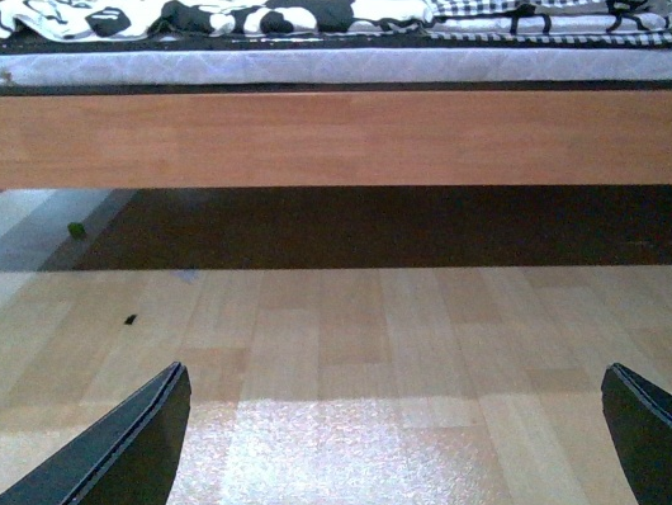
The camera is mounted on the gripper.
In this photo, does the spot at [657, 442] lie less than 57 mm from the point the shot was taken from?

no

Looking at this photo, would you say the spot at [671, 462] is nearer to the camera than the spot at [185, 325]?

yes

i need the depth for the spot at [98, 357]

~947 mm

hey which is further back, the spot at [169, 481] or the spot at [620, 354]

the spot at [620, 354]

